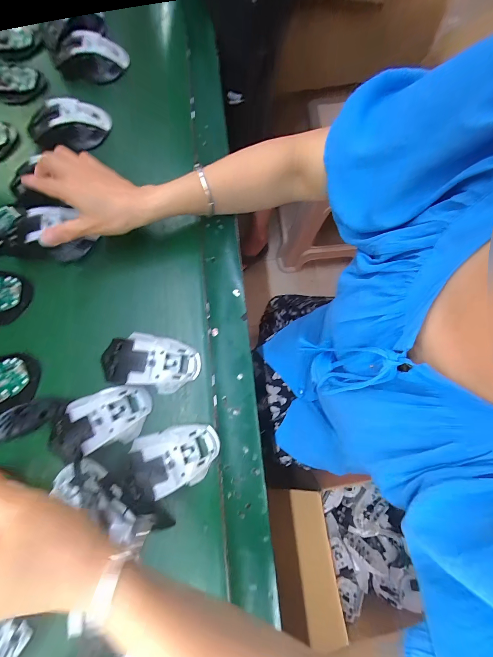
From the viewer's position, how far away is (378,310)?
24.5 cm

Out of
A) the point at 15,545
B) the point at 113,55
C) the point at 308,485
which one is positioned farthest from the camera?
the point at 308,485

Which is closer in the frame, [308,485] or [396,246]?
[396,246]

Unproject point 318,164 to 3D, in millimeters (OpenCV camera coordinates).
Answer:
(90, -204, 334)

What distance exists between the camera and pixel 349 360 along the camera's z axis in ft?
0.94

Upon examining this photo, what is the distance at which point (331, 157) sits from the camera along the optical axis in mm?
273

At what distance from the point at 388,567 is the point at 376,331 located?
835 mm

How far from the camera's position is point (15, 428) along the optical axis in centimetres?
31.5

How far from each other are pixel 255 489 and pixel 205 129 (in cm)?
54.2

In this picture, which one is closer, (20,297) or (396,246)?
(396,246)

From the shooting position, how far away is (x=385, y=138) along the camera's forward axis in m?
0.23

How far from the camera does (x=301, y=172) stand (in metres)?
0.34

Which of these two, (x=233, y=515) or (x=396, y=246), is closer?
(x=396, y=246)

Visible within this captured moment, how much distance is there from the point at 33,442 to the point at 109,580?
25.1 centimetres

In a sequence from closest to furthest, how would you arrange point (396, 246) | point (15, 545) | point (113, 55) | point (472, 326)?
point (15, 545) < point (472, 326) < point (396, 246) < point (113, 55)

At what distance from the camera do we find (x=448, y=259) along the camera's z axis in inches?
7.54

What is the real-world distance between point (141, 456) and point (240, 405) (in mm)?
124

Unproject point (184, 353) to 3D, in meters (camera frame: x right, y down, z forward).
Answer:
(-0.078, 0.032, 0.336)

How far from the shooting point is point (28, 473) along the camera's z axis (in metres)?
0.32

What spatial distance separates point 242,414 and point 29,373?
0.27m

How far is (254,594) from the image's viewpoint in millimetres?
292

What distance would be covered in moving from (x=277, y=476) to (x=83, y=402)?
20.77 inches

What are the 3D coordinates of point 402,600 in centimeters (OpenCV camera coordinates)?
(40.9, 71.7, 70.5)
